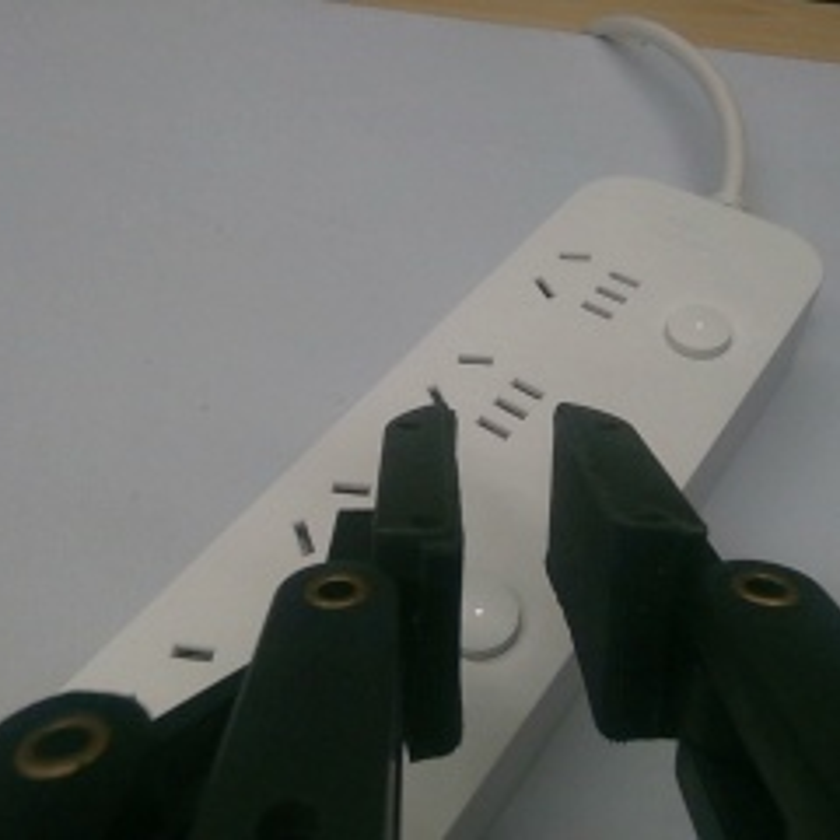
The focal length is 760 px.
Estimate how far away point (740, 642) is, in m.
0.062
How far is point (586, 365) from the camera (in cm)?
16.9
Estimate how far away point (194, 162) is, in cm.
28.4
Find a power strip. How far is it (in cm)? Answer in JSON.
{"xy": [635, 320], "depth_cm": 17.6}
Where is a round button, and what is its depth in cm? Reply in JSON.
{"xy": [488, 603], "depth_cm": 13.3}
